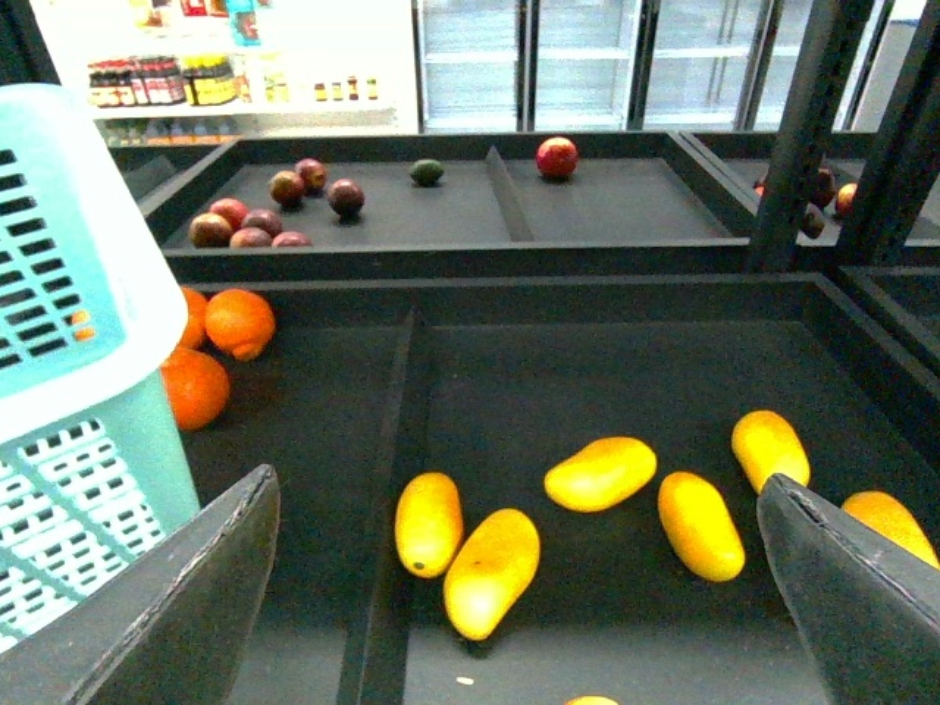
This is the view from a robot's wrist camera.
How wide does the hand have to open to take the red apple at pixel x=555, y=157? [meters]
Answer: Edge to edge, the red apple at pixel x=555, y=157 spans 0.107m.
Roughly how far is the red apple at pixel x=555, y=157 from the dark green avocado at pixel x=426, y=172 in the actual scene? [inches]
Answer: A straight line from the red apple at pixel x=555, y=157 to the dark green avocado at pixel x=426, y=172 would be 12.5in long.
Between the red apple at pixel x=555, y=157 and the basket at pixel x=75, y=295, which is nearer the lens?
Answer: Between the basket at pixel x=75, y=295 and the red apple at pixel x=555, y=157, the lens is nearest to the basket.
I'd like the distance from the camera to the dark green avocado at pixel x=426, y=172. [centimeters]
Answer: From the lens, the dark green avocado at pixel x=426, y=172 is about 142.8cm away.
